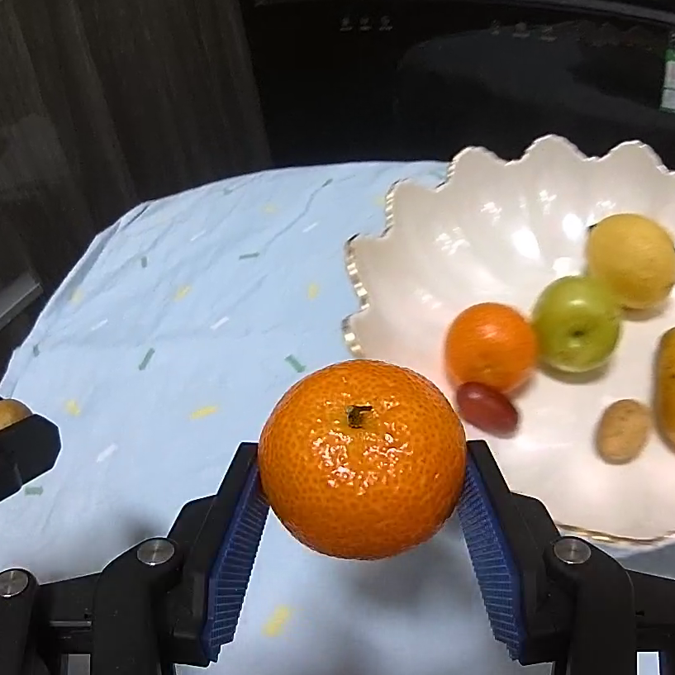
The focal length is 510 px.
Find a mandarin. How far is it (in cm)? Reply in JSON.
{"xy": [360, 453], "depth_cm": 9.5}
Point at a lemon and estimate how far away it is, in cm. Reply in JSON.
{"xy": [631, 253], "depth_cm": 24.8}
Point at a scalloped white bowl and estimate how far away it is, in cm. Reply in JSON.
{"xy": [498, 230], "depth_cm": 31.5}
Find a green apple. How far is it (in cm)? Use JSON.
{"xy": [576, 316], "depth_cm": 22.7}
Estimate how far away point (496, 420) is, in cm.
21.9
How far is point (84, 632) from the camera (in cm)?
6.3
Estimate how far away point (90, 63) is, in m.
0.486
